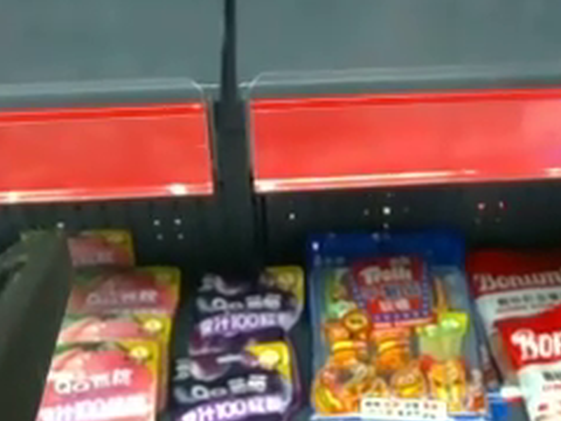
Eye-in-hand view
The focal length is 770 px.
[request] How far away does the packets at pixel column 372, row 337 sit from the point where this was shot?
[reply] approximately 65.5 cm
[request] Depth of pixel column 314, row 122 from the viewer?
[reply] approximately 32.2 cm
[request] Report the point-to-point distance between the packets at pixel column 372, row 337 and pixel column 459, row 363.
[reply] approximately 7.7 cm
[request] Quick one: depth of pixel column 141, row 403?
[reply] approximately 62.1 cm
